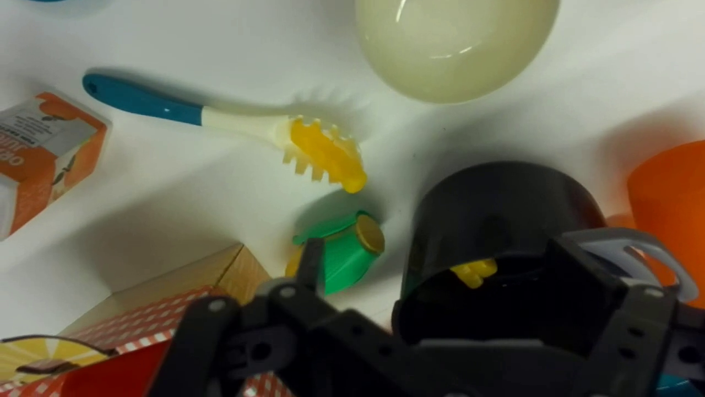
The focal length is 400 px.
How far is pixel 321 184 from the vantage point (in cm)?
26.4

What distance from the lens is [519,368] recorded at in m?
0.089

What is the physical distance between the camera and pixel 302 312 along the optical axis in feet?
0.346

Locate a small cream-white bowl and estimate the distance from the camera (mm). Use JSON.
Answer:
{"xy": [452, 49], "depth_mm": 208}

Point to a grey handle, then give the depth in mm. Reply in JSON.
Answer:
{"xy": [630, 246], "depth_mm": 169}

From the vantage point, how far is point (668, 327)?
0.096 m

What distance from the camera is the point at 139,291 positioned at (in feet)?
1.016

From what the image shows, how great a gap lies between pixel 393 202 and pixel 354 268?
0.169ft

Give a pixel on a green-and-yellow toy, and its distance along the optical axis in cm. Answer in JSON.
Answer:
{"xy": [350, 253], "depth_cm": 24.4}

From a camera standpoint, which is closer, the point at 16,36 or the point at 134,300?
the point at 16,36

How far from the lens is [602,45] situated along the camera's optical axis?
0.659ft

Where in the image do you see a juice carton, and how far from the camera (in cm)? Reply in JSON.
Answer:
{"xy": [49, 155], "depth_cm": 20.9}

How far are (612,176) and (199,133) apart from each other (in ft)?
0.823

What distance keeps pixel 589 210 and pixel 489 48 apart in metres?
0.097

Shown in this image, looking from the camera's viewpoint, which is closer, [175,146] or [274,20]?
[274,20]

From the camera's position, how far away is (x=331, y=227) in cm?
25.5

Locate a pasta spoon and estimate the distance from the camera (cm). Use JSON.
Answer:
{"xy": [242, 121], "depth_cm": 23.5}

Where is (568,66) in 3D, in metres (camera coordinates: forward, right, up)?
(0.208, 0.110, 0.068)

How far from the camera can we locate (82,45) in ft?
0.742

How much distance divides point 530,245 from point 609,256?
0.033m

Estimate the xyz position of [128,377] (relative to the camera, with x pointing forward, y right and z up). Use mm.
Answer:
(236, -131, -104)

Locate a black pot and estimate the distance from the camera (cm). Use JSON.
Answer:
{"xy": [506, 209], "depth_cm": 19.4}

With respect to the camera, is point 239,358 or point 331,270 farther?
point 331,270
